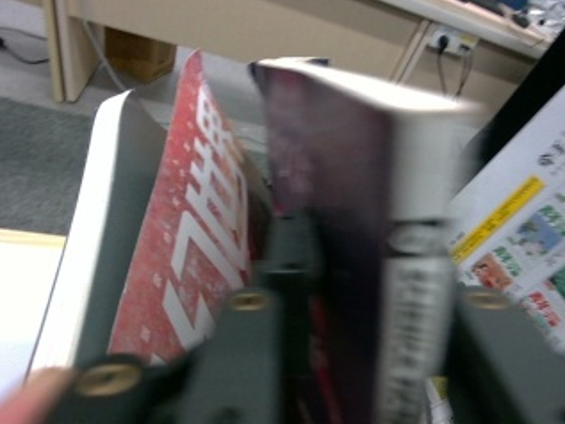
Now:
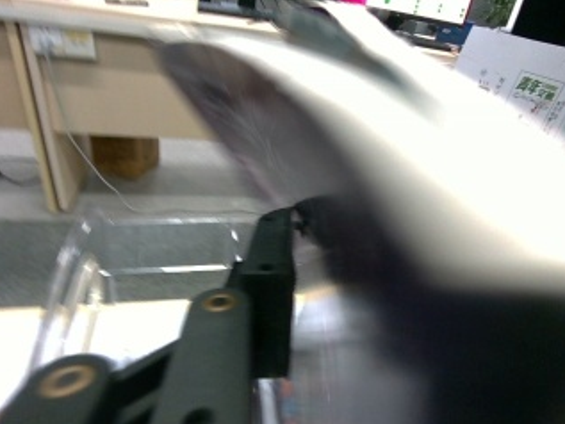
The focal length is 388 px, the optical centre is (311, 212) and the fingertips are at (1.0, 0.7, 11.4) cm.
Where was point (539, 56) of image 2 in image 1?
out of view
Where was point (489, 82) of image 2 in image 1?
out of view
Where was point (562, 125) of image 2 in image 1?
out of view
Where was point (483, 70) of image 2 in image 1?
out of view
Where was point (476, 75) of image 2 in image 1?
[556, 133]
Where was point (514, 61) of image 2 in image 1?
out of view
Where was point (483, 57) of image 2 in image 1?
out of view
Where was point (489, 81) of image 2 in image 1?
out of view
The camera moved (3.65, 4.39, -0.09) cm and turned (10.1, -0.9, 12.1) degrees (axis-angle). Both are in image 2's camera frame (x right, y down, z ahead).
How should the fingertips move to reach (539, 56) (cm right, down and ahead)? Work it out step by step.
Same point in image 1: out of view, so can't triangulate
Estimated depth ≈ 19.2 cm
Right of the camera = (x - centre x) × depth / focal length = (539 - 311) × 19.2 / 388 = 11.3 cm
Down from the camera = (y - centre y) × depth / focal length = (56 - 212) × 19.2 / 388 = -7.7 cm
From the fingertips = (right, down, depth) - fingertips = (11.3, -7.7, 19.2) - (1.0, 0.7, 11.4) = (10.3, -8.4, 7.8) cm
Between the fingers? no
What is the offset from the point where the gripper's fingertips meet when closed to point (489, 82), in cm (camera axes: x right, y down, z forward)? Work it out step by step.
Same point in image 1: out of view, so can't triangulate
Estimated depth ≈ 21.4 cm
Right of the camera = (x - centre x) × depth / focal length = (489 - 311) × 21.4 / 388 = 9.8 cm
Down from the camera = (y - centre y) × depth / focal length = (82 - 212) × 21.4 / 388 = -7.2 cm
From the fingertips = (right, down, depth) - fingertips = (9.8, -7.2, 21.4) - (1.0, 0.7, 11.4) = (8.8, -7.9, 10.0) cm
Between the fingers? no
